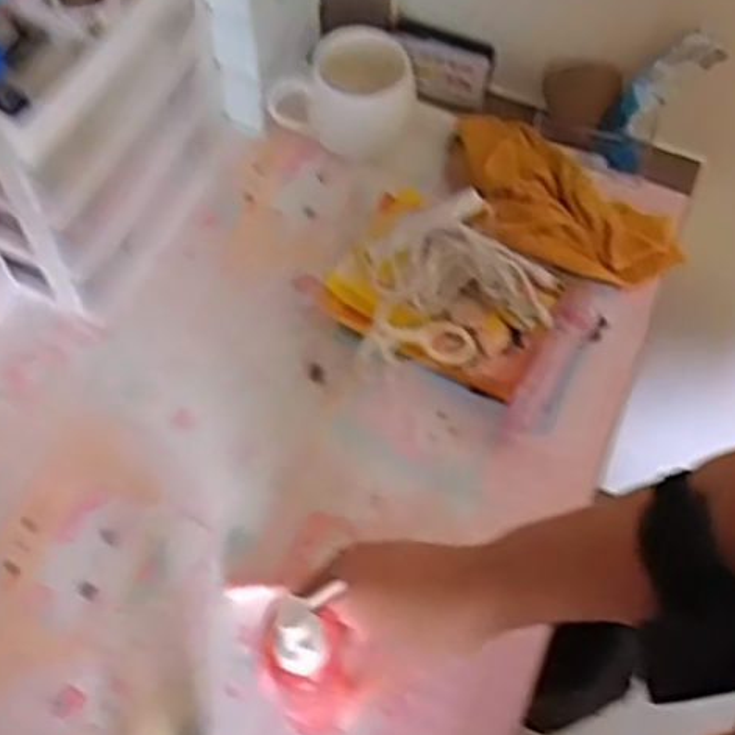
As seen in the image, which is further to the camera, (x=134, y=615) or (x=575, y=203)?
(x=575, y=203)

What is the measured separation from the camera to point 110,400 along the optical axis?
29.49 inches

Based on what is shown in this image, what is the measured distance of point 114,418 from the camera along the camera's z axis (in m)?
0.743

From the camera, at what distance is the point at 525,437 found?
729 millimetres

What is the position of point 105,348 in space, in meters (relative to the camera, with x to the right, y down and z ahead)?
(-0.191, -0.015, 0.764)

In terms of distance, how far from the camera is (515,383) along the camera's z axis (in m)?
0.725

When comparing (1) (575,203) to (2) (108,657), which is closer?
(2) (108,657)

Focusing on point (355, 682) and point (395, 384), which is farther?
point (395, 384)

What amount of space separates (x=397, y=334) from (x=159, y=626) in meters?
0.251

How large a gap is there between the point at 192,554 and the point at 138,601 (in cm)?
4.4

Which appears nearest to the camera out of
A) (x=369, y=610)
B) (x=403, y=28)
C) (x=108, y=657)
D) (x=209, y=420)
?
(x=369, y=610)

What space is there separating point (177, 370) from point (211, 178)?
6.87 inches

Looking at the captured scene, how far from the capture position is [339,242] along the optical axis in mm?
832

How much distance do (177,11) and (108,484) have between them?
33.6cm

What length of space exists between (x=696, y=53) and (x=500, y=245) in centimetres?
22.4

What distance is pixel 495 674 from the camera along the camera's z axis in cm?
64.8

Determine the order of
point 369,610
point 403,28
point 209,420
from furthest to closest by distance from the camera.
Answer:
point 403,28, point 209,420, point 369,610

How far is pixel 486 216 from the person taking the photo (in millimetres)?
770

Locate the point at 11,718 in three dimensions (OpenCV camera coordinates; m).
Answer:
(-0.213, 0.210, 0.650)

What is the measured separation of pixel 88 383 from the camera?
756 mm

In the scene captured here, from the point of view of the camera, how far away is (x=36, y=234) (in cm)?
69.3

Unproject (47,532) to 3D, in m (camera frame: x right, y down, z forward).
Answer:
(-0.213, 0.109, 0.711)

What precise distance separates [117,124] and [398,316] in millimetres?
240
